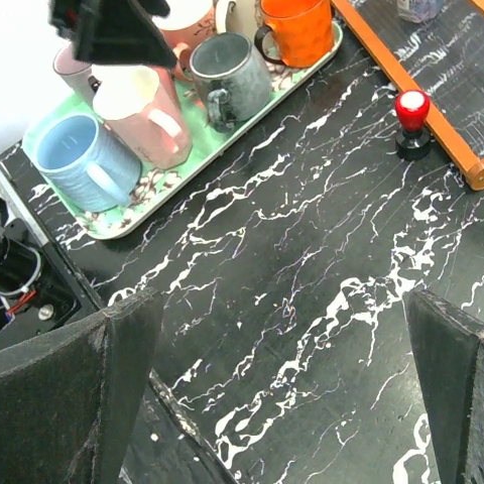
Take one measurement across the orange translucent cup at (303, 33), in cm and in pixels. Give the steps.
Physical span ≈ 10.5 cm
Endpoints: (255, 33), (332, 33)
Apparent span = 332 - 255 = 77 px
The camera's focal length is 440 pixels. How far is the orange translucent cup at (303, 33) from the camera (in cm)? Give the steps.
Distance from the camera = focal length × physical span / apparent span = 440 × 10.5 / 77 = 60.0 cm
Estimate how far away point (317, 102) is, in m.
0.582
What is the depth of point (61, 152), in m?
0.547
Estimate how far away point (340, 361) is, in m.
0.417
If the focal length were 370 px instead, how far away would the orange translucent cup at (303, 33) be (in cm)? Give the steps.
Distance from the camera = focal length × physical span / apparent span = 370 × 10.5 / 77 = 50.5 cm
